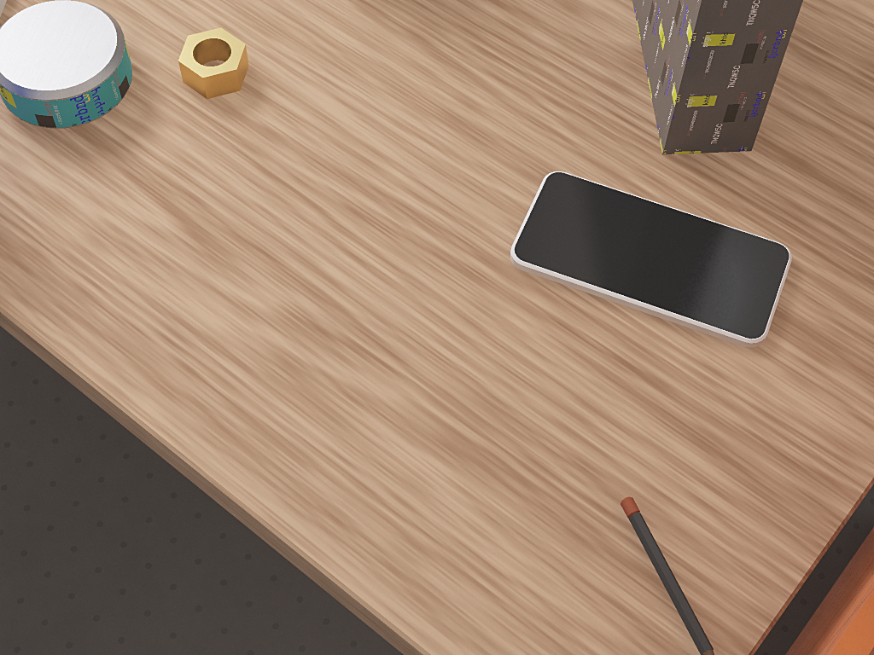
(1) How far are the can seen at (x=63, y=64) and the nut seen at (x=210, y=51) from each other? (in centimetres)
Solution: 9.6
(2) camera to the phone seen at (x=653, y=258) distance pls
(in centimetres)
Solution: 77.7
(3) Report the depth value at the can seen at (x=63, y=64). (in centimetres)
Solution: 81.5
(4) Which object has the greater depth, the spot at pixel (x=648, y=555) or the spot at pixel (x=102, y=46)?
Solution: spot at pixel (x=102, y=46)
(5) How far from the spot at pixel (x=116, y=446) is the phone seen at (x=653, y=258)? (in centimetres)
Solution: 82.9
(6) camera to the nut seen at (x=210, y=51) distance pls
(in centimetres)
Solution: 85.8
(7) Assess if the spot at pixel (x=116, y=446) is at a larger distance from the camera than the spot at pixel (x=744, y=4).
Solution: Yes
